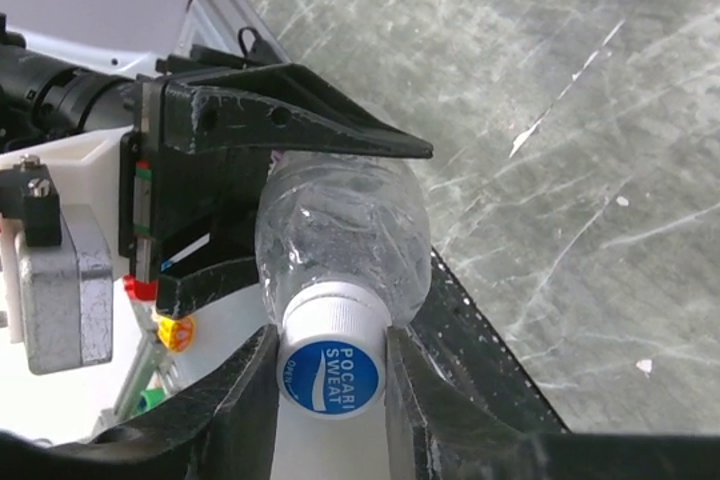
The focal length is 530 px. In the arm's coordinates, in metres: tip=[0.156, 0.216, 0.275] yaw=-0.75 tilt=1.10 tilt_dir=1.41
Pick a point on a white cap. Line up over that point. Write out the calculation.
White cap: at (332, 359)
Going straight down, the gripper lands at: (659, 288)
Error right in the picture: about 0.008 m, after correcting for the viewing angle (in raw pixels, the point is left of the landing spot)
Error up in the picture: about -0.005 m
Picture right, in the arm's axes = (cos(yaw), sin(yaw)) = (cos(-0.75), sin(-0.75)) = (0.732, -0.682)
Picture up, in the arm's axes = (-sin(yaw), cos(yaw)) = (0.682, 0.732)
Move = error right * picture right + error up * picture up = 0.008 * (0.732, -0.682) + (-0.005) * (0.682, 0.732) = (0.002, -0.009) m
Target = tip + move = (0.156, 0.216) + (0.002, -0.009) = (0.158, 0.207) m
Distance to move = sqrt(0.002^2 + (-0.009)^2) = 0.009 m
Lined up before the move (within 0.02 m)? 0.009 < 0.02, so yes
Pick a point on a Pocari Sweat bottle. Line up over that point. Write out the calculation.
Pocari Sweat bottle: at (344, 246)
Going straight down, the gripper lands at: (659, 288)
Error right in the picture: about -0.025 m
Error up in the picture: about 0.026 m
Picture right, in the arm's axes = (cos(yaw), sin(yaw)) = (cos(-0.75), sin(-0.75)) = (0.732, -0.682)
Picture up, in the arm's axes = (-sin(yaw), cos(yaw)) = (0.682, 0.732)
Move = error right * picture right + error up * picture up = -0.025 * (0.732, -0.682) + 0.026 * (0.682, 0.732) = (-0.001, 0.036) m
Target = tip + move = (0.156, 0.216) + (-0.001, 0.036) = (0.155, 0.252) m
Distance to move = sqrt((-0.001)^2 + 0.036^2) = 0.036 m
Lined up before the move (within 0.02 m)? 0.036 >= 0.02, so no
